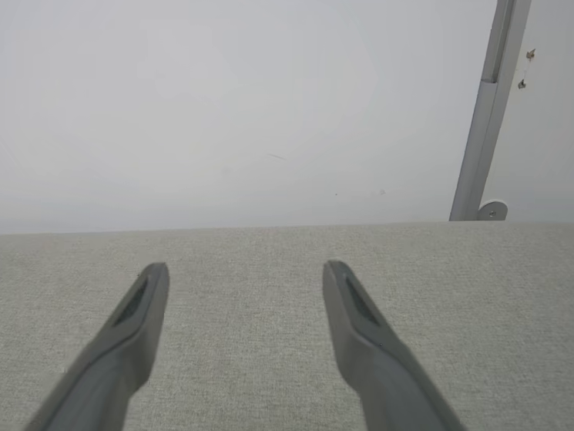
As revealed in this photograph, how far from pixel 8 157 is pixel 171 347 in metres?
0.405

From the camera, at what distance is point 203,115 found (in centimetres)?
46.9

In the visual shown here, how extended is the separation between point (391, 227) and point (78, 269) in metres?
0.316

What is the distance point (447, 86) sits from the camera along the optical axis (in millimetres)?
467

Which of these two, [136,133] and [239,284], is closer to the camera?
[239,284]

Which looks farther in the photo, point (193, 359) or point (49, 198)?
point (49, 198)

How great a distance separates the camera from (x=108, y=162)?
49.4 cm

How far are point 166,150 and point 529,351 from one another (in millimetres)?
424

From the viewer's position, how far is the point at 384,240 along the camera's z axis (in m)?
0.375

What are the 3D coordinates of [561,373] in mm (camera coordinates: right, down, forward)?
(167, 97, 252)

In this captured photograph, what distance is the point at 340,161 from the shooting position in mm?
509

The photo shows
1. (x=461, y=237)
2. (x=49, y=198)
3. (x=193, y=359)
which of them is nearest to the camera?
(x=193, y=359)

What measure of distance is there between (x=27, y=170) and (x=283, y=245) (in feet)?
1.288

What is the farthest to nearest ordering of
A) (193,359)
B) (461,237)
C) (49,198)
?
(49,198), (461,237), (193,359)

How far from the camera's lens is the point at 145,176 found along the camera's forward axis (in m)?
0.506

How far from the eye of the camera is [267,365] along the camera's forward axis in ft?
0.872

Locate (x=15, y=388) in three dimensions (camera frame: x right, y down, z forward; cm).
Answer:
(-19.6, 12.6, 25.3)

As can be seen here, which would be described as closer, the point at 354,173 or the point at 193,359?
the point at 193,359

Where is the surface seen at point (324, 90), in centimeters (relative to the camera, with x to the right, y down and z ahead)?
(4.4, -15.0, 46.1)

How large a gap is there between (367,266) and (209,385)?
16.6cm

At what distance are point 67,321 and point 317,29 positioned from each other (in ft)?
1.282

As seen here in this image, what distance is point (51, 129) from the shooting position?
466mm

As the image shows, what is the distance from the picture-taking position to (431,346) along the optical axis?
0.272 metres
